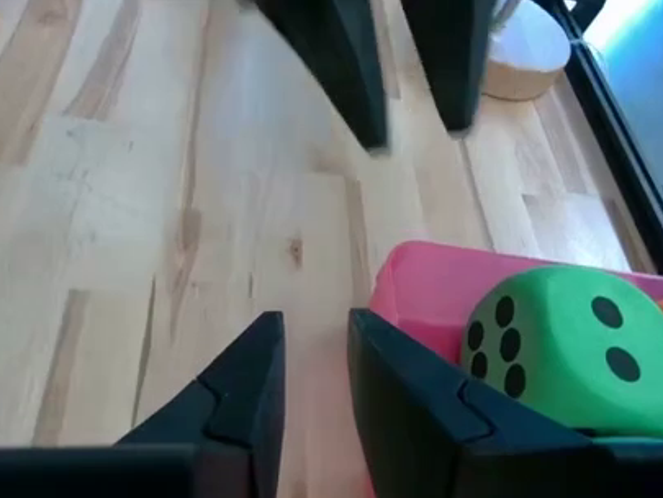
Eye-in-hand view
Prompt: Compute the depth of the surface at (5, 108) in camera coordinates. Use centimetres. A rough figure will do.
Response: ~33 centimetres

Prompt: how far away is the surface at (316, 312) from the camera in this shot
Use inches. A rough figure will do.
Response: ~12 inches

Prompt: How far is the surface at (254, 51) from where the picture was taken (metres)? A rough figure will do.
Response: ~0.43 metres

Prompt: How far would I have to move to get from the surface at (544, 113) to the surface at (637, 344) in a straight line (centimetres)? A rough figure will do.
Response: ~29 centimetres

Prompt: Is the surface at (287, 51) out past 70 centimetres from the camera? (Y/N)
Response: N

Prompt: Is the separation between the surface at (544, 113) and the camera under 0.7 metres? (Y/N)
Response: Y

